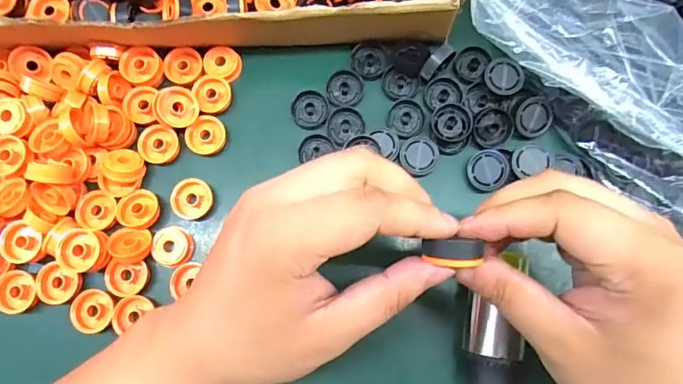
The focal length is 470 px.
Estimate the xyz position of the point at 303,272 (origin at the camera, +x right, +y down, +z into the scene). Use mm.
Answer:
(-14, 31, 178)

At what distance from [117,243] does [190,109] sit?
9.6 centimetres

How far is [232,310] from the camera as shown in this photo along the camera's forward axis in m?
0.179

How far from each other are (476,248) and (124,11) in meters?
0.263

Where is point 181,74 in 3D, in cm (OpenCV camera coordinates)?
(-10.8, -8.0, 31.7)

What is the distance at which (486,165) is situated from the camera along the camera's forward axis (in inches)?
11.62

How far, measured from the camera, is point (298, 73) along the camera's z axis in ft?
1.052

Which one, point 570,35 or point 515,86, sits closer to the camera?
point 570,35

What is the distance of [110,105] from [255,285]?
0.193 m

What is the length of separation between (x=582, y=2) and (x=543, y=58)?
0.037 meters

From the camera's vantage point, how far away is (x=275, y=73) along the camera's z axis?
1.056 feet

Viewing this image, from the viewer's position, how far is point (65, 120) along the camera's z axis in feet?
0.929

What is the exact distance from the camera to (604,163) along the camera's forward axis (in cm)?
28.9

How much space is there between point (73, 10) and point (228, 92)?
0.106 meters

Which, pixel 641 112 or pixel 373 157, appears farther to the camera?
pixel 641 112

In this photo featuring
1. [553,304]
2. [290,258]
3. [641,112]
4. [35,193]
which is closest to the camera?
[290,258]

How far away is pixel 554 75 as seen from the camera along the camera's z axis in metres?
0.276

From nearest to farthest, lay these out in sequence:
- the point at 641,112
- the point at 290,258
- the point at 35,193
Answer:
the point at 290,258
the point at 641,112
the point at 35,193

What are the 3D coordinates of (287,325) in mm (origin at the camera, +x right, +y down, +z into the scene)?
(-21, 52, 183)

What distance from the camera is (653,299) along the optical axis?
166mm

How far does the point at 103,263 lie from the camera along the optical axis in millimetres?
286

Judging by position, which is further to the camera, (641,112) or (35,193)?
(35,193)

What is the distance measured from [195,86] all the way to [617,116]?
259mm
